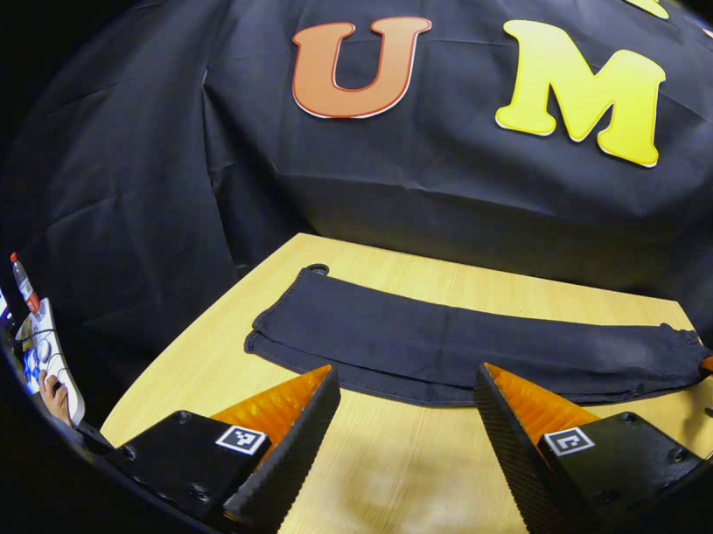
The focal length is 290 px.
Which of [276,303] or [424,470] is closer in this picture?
[424,470]

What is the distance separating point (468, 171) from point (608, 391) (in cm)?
51.1

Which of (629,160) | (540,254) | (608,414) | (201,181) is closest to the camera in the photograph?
(608,414)

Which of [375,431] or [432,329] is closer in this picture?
[375,431]

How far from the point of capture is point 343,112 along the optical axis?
490 mm

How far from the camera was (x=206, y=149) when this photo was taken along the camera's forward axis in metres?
0.643

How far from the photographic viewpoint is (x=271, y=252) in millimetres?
864

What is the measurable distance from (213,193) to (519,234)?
80.4 centimetres

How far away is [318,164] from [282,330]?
39.8 cm

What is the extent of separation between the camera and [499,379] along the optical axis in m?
0.115

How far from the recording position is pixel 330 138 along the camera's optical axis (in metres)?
0.535

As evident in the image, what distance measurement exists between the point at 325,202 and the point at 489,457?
0.633 meters

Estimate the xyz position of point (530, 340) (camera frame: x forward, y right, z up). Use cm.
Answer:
(38.7, 28.4, -14.4)

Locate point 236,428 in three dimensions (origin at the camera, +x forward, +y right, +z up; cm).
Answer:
(7.8, -4.7, -6.4)

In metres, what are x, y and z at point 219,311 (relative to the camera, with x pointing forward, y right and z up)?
(0.482, -0.265, -0.094)

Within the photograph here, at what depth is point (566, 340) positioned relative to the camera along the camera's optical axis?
0.366m

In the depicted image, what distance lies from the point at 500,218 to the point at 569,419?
19.97 inches

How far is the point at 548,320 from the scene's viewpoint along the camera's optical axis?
42.5 centimetres

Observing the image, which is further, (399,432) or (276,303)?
(276,303)

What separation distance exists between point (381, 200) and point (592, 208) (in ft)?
1.441

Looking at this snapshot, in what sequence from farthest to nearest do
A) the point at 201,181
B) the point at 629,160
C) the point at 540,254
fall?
1. the point at 201,181
2. the point at 540,254
3. the point at 629,160

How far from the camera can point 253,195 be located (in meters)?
0.743

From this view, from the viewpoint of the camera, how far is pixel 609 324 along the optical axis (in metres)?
0.387
